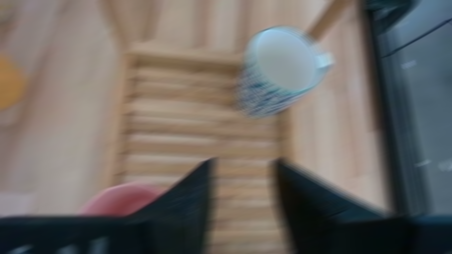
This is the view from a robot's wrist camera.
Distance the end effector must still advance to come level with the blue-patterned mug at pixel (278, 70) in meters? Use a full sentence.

Depth-wise, along the approach, the blue-patterned mug at pixel (278, 70) lies in front of the fingers by 0.160 meters.

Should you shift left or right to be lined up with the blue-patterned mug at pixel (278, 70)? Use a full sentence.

Relative to my fingers, the blue-patterned mug at pixel (278, 70) is on my right.

